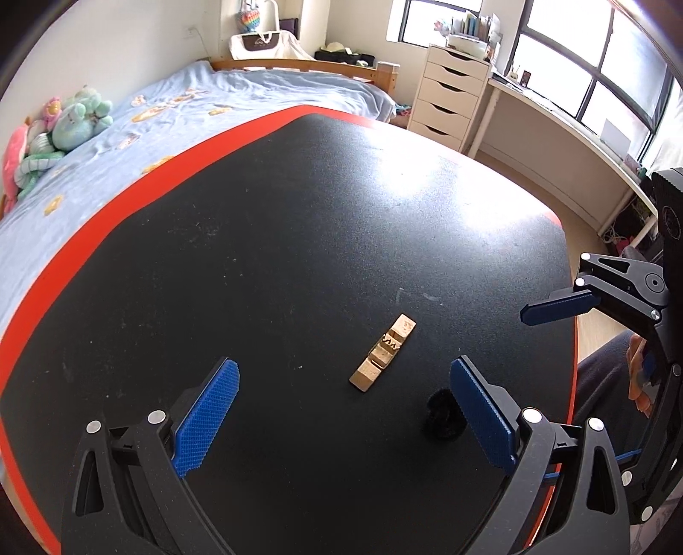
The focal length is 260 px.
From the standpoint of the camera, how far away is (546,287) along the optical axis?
0.217 meters

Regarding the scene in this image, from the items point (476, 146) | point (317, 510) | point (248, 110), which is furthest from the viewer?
point (476, 146)

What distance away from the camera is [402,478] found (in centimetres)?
11.9

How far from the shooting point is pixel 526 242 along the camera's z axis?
0.828 feet

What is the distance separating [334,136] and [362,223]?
19.1 cm

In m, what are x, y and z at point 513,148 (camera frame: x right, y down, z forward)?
(1.228, -1.020, 1.415)

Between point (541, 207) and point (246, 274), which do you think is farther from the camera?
point (541, 207)

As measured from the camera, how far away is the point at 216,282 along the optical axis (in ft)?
0.581

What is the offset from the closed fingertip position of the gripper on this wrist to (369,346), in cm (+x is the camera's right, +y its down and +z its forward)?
(1.6, 0.2, 3.4)

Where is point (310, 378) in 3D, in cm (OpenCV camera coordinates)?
(-2.1, 5.3, 14.9)

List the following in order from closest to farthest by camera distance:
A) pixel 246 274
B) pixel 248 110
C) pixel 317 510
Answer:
pixel 317 510, pixel 246 274, pixel 248 110

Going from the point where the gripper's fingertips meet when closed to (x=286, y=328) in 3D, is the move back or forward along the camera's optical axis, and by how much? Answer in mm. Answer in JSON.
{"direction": "forward", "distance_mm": 34}

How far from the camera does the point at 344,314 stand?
6.91 inches

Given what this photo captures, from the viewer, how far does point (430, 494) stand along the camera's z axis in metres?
0.114

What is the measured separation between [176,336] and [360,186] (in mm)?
221

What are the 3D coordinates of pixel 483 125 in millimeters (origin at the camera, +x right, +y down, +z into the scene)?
(765, -901, 1089)

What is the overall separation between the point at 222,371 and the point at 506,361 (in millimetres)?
189

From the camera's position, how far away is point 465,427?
0.452 ft

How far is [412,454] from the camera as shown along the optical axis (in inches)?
5.04

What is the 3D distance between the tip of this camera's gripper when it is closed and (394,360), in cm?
4.6

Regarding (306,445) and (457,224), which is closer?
(306,445)

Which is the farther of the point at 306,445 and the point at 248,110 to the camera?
the point at 248,110

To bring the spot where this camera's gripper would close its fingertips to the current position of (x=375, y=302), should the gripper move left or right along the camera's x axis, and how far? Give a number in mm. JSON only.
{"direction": "right", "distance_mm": 22}

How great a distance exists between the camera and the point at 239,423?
0.127 m

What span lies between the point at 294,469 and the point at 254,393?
0.164 feet

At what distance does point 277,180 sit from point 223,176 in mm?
66

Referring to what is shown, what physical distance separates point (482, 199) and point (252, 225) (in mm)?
271
